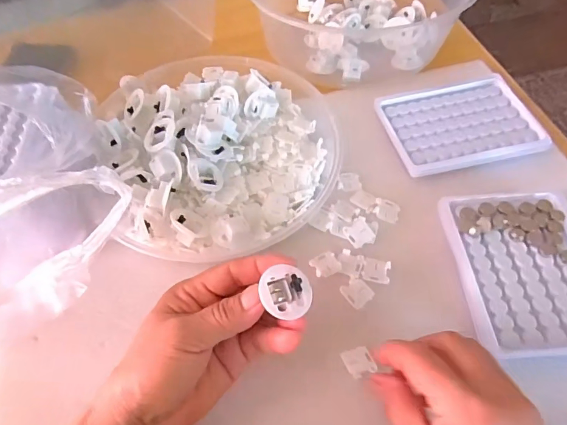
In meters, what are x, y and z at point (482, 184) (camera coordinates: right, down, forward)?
(0.171, -0.024, 0.388)

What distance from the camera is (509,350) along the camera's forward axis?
29.8 centimetres

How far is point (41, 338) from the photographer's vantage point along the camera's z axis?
12.01 inches

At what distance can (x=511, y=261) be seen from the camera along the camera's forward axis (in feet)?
1.098

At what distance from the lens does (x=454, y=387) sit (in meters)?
0.223

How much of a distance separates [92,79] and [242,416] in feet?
1.310

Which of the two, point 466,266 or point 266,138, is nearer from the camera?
point 466,266

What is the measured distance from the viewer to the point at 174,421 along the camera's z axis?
0.247m

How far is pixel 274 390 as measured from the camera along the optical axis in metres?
0.297

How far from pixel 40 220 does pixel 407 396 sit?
0.262 meters

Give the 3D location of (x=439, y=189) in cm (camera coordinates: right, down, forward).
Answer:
(13.3, -1.9, 38.3)

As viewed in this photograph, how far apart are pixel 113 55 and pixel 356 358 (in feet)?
1.470

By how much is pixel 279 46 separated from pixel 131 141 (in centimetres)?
23.0

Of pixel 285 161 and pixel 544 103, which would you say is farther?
pixel 544 103

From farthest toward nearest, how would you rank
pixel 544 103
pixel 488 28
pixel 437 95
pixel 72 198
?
pixel 488 28 → pixel 544 103 → pixel 437 95 → pixel 72 198

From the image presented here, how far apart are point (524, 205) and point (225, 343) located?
26.2cm

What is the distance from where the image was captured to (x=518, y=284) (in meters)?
0.325

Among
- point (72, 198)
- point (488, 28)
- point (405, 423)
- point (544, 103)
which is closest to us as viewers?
point (405, 423)

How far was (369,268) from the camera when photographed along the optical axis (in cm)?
34.4

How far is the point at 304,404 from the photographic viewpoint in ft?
0.966

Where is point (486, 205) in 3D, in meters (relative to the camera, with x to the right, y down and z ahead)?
(0.161, -0.005, 0.358)

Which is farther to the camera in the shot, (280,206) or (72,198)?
(280,206)

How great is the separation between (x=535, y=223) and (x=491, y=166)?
2.68 inches
